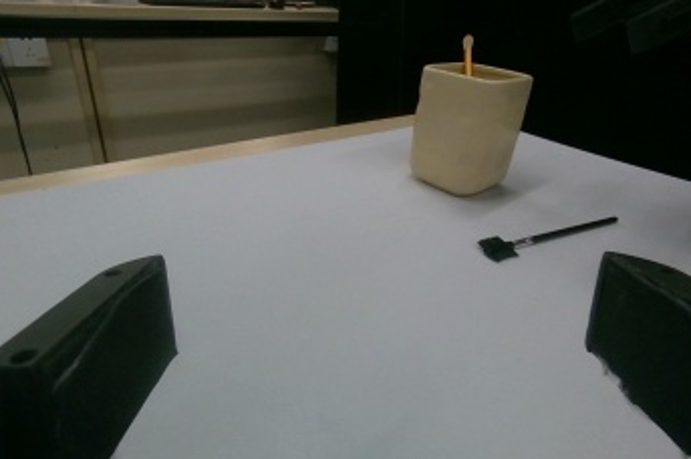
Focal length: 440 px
(1) Width of the cream square cup please.
A) 0.364 m B) 0.097 m C) 0.187 m D) 0.050 m
Solution: B
(2) What's the depth to the black brush at (498,248)?
A) 0.337 m B) 0.228 m C) 0.154 m D) 0.104 m
Solution: A
